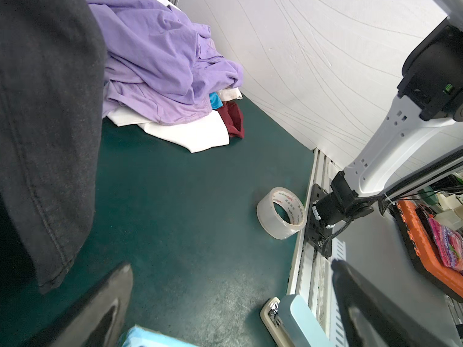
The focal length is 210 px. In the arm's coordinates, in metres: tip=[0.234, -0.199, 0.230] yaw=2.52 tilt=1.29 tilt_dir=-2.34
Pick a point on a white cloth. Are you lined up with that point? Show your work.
White cloth: pixel (203, 134)
Going straight down, the gripper lands at: (149, 332)
Offset right in the image ≈ 0.036 m
Offset up in the image ≈ 0.345 m
Image right, in the arm's axes = (cos(yaw), sin(yaw)) = (cos(2.52), sin(2.52)) = (-0.813, 0.582)
Image up, in the arm's axes = (-sin(yaw), cos(yaw)) = (-0.582, -0.813)
Move = offset right * image right + offset up * image up = 0.036 * (-0.813, 0.582) + 0.345 * (-0.582, -0.813) = (-0.230, -0.260) m
Target = tip + move = (0.234, -0.199) + (-0.230, -0.260) = (0.004, -0.459) m
Distance to move = sqrt((-0.230)^2 + (-0.260)^2) = 0.347 m
Lined up (within 0.02 m)? 0.347 >= 0.02, so no
